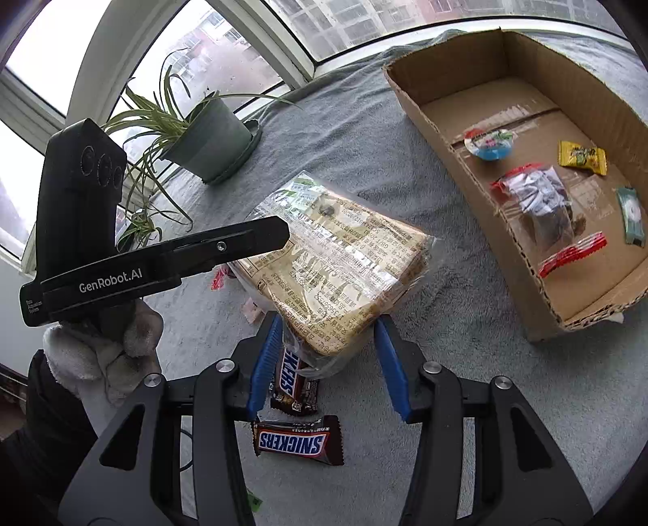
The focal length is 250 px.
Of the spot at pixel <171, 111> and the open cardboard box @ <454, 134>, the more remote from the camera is the spot at pixel <171, 111>.
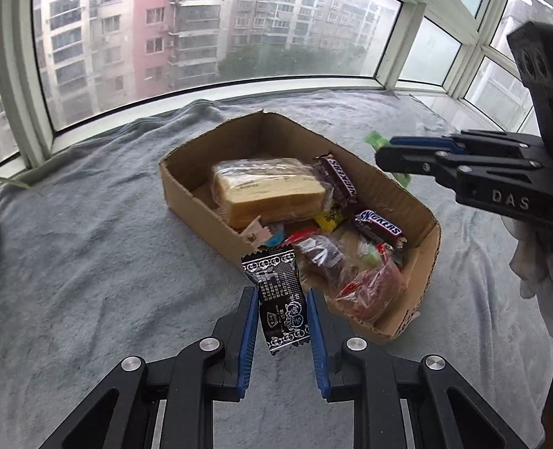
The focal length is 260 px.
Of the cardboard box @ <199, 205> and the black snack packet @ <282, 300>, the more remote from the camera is the cardboard box.
